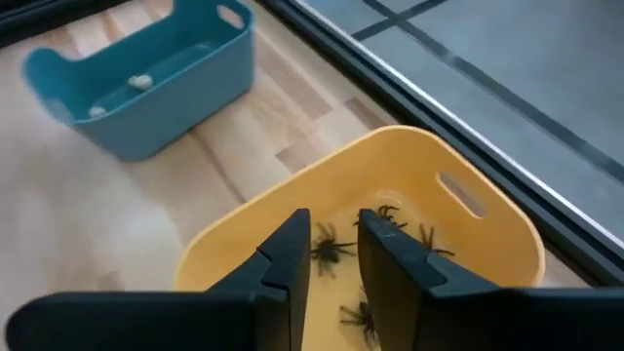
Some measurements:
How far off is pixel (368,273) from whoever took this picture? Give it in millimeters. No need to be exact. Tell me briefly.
The camera is 94 millimeters from pixel (368,273).
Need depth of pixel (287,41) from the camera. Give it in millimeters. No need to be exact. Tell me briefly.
Approximately 315 millimeters.
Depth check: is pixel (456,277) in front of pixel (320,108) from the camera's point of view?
yes
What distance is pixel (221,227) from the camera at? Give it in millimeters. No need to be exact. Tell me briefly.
Close to 153 millimeters.
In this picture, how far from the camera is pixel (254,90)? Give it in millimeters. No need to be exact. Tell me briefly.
280 millimeters, roughly.
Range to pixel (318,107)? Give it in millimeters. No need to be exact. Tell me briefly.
Estimated at 268 millimeters.
